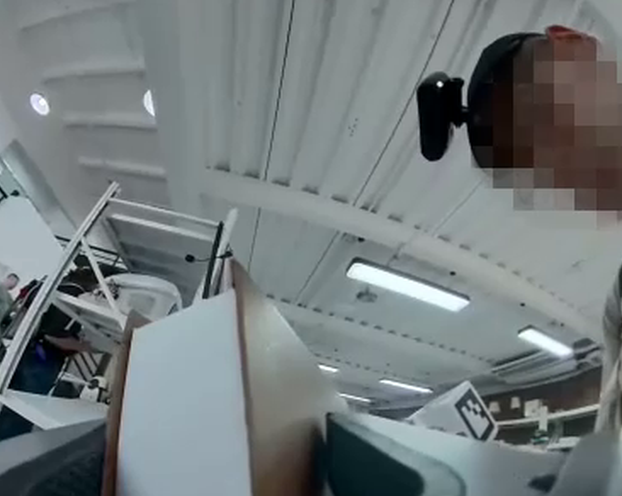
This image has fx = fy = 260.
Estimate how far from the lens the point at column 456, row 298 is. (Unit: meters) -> 2.252 m
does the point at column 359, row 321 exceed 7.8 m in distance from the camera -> no
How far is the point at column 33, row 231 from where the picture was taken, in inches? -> 123.9 in
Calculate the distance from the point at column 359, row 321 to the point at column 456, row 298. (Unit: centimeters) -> 171.9 cm
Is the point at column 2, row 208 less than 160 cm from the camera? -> no
